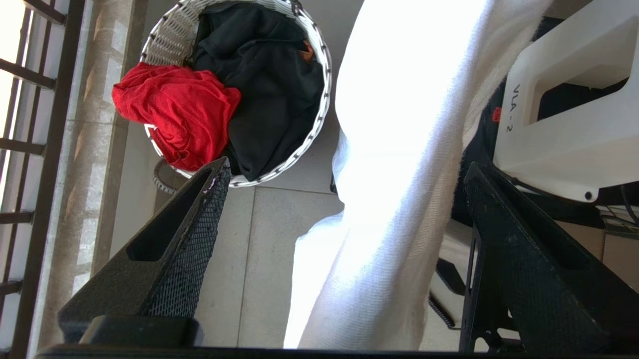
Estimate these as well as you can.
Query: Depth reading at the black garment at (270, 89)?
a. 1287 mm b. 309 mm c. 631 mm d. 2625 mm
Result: c
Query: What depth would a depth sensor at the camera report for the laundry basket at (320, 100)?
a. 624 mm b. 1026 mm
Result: a
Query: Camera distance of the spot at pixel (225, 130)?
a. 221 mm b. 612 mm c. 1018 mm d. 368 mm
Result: b
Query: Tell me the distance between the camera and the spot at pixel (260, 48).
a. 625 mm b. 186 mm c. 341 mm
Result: a
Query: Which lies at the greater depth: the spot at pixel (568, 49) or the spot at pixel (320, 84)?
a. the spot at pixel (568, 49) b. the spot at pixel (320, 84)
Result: b
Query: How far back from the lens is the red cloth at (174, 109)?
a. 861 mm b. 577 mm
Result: b
